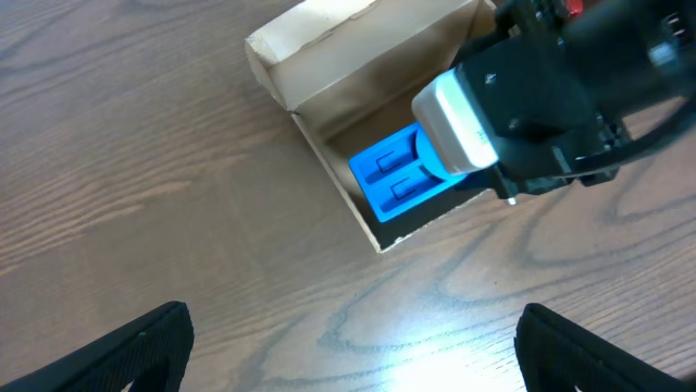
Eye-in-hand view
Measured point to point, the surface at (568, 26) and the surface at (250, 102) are 32.3 centimeters apart.
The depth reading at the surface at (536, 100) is 13.5 centimeters.
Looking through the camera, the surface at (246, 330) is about 36.4 centimeters away.
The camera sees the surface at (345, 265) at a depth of 36.6 centimeters.
